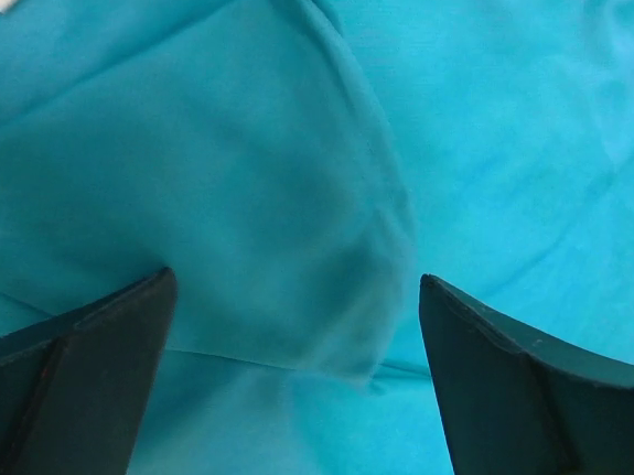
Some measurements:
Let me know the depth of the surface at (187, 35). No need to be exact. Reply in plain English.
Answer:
Measured from the camera, the surface at (187, 35) is 13 centimetres away.
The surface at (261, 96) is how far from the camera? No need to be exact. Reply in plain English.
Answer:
In this image, the depth of the surface at (261, 96) is roughly 15 centimetres.
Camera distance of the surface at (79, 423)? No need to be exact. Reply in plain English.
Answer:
The camera sees the surface at (79, 423) at a depth of 9 centimetres.
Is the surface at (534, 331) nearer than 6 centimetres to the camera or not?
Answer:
No
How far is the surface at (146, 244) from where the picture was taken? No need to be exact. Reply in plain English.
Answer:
Relative to the camera, the surface at (146, 244) sits at a depth of 14 centimetres.
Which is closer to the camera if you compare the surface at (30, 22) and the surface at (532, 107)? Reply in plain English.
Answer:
Between the surface at (532, 107) and the surface at (30, 22), the nearer to the camera turns out to be the surface at (30, 22).
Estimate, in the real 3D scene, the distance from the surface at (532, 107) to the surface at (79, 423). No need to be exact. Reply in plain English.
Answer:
The segment joining the surface at (532, 107) and the surface at (79, 423) has a length of 23 centimetres.
